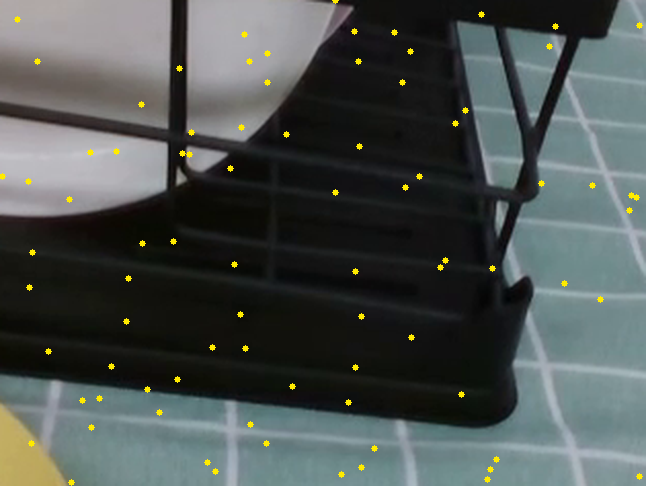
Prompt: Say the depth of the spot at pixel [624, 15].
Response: 55.0 cm

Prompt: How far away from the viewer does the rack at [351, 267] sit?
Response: 36.3 cm

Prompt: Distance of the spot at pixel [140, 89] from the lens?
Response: 36.6 cm

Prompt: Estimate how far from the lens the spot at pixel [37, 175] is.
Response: 36.3 cm

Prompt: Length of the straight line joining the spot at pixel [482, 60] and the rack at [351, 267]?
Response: 16.0 cm

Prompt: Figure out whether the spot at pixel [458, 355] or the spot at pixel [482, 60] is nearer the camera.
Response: The spot at pixel [458, 355]

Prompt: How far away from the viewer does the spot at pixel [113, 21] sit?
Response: 35.9 cm

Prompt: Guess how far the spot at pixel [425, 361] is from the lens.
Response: 33.8 cm

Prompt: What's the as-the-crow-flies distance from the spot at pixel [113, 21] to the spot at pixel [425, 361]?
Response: 13.1 cm

